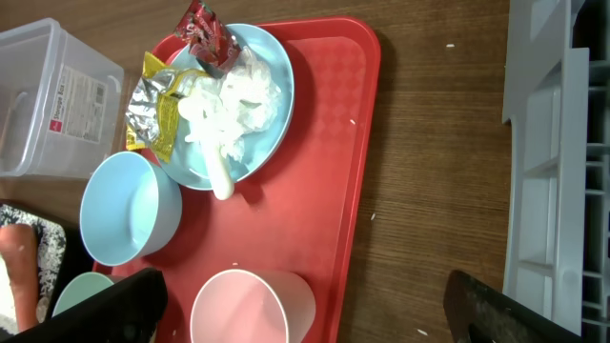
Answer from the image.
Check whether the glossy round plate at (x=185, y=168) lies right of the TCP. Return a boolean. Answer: False
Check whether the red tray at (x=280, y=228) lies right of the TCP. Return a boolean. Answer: False
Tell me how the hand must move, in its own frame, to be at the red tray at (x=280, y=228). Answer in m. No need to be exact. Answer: Left by 0.02 meters / down by 0.10 meters / forward by 0.17 meters.
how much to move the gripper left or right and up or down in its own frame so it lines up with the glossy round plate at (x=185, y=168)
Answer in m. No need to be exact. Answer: Left by 0.13 meters / down by 0.07 meters.
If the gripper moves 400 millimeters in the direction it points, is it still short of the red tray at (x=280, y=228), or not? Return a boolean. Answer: False
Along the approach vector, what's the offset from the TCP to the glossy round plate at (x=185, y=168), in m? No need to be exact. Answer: Approximately 0.25 meters.
